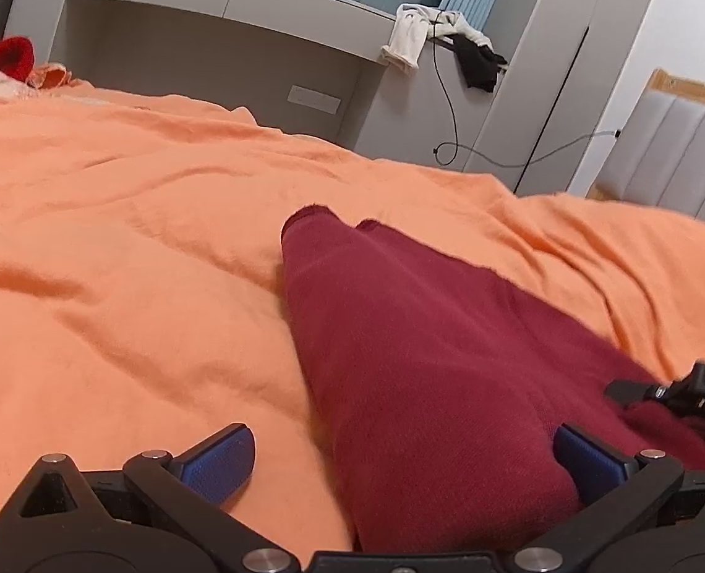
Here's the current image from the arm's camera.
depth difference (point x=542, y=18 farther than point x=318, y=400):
1.44 meters
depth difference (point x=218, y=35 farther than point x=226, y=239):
1.60 meters
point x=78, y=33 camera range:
1.57 meters
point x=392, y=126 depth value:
1.77 meters
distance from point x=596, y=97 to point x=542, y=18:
0.46 meters
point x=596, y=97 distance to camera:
1.81 meters
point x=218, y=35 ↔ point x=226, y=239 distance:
2.06 meters
